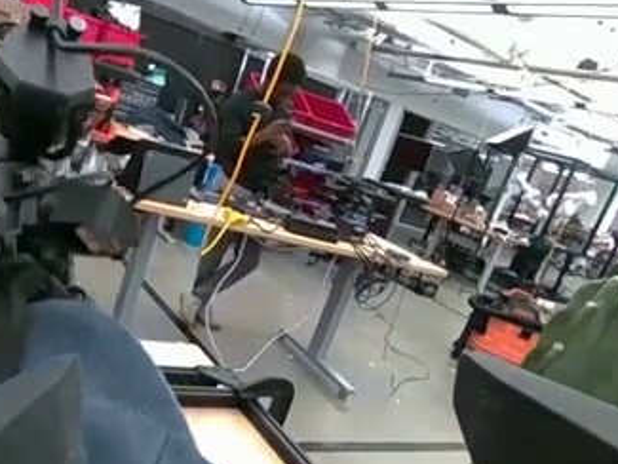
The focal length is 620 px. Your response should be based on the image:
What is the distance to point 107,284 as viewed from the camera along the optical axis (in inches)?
128.09

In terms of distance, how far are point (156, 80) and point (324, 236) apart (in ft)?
8.876

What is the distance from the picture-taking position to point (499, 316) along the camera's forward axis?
14.579 feet

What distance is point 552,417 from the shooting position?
0.275 ft

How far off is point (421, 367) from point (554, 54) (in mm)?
3151

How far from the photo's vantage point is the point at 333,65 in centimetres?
591.2

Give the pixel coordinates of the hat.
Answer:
[92, 426]

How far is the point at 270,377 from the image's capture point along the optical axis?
882mm

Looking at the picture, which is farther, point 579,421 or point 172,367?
point 172,367

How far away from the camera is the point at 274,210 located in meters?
2.977

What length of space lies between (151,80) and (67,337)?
15.797 ft

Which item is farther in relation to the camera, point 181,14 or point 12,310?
point 181,14

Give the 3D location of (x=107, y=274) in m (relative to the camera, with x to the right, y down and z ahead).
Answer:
(-1.154, 0.242, 3.369)

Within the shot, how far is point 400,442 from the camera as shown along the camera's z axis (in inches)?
117.96

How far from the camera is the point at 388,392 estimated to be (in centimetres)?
352.8

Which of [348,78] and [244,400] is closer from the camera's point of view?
[244,400]

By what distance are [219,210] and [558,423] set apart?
2.604 metres

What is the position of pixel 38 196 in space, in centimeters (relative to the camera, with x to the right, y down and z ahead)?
(-17.4, -2.3, 37.4)
